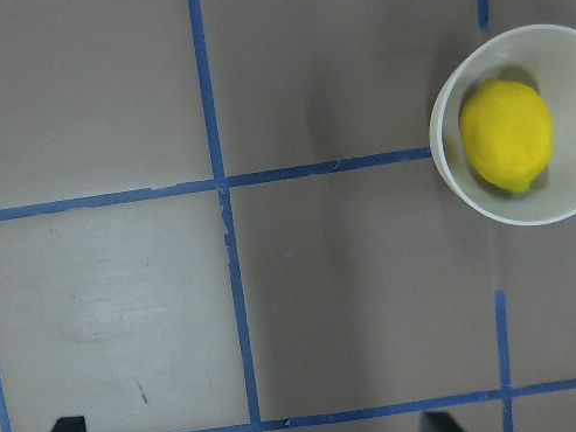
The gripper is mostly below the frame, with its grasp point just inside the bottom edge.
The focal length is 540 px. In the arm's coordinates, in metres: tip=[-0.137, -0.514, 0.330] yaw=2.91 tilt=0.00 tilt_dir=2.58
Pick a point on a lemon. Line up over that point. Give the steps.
Lemon: at (506, 120)
Where the gripper would land: (222, 252)
Gap right in the picture ≈ 0.220 m
Gap up in the picture ≈ 0.106 m
Picture right, in the arm's axes = (cos(yaw), sin(yaw)) = (cos(2.91), sin(2.91)) = (-0.973, 0.230)
Picture up, in the arm's axes = (-sin(yaw), cos(yaw)) = (-0.230, -0.973)
Move = gap right · picture right + gap up · picture up = 0.220 · (-0.973, 0.230) + 0.106 · (-0.230, -0.973) = (-0.238, -0.053) m
Goal = tip + move = (-0.137, -0.514) + (-0.238, -0.053) = (-0.375, -0.567) m
Distance to move = √((-0.238)² + (-0.053)²) = 0.244 m
Lined up before the move (within 0.02 m)? 0.244 ≥ 0.02, so no
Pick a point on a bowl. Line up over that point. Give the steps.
Bowl: at (535, 54)
Where the gripper would land: (222, 252)
Gap right in the picture ≈ 0.256 m
Gap up in the picture ≈ 0.161 m
Picture right, in the arm's axes = (cos(yaw), sin(yaw)) = (cos(2.91), sin(2.91)) = (-0.973, 0.230)
Picture up, in the arm's axes = (-sin(yaw), cos(yaw)) = (-0.230, -0.973)
Move = gap right · picture right + gap up · picture up = 0.256 · (-0.973, 0.230) + 0.161 · (-0.230, -0.973) = (-0.286, -0.098) m
Goal = tip + move = (-0.137, -0.514) + (-0.286, -0.098) = (-0.423, -0.612) m
Distance to move = √((-0.286)² + (-0.098)²) = 0.302 m
Lined up before the move (within 0.02 m)? 0.302 ≥ 0.02, so no
